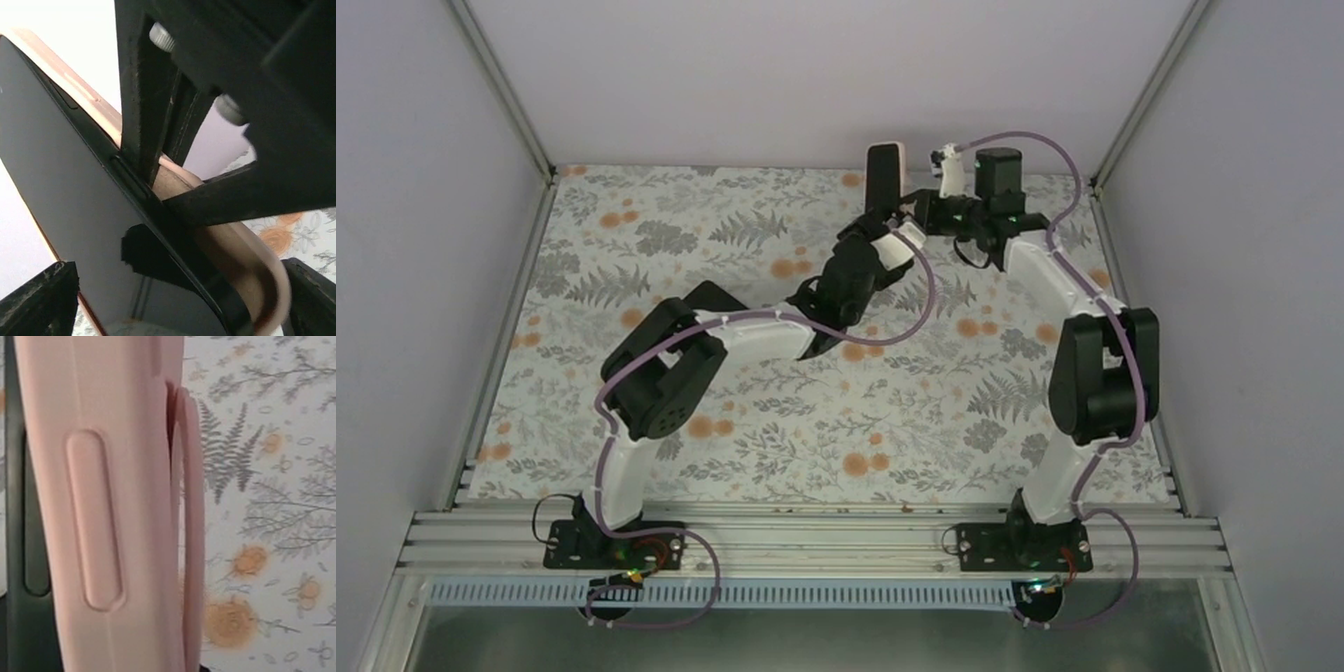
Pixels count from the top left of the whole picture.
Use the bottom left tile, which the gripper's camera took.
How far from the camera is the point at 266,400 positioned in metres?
0.405

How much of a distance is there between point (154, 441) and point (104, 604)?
0.68 inches

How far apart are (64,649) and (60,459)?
20mm

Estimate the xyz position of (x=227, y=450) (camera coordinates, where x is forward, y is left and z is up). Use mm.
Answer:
(405, -41, 37)

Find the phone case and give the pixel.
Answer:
[97, 379]

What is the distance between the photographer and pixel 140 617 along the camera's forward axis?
0.062m

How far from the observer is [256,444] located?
15.47 inches

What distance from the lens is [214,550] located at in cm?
37.3

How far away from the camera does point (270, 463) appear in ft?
1.241

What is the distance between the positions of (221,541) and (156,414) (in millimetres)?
318

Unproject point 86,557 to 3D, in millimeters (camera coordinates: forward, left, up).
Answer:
(59, 8, -5)

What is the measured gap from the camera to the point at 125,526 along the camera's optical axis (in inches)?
2.33

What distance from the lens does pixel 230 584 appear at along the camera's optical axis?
1.163 feet

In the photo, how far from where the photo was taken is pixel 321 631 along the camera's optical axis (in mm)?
309
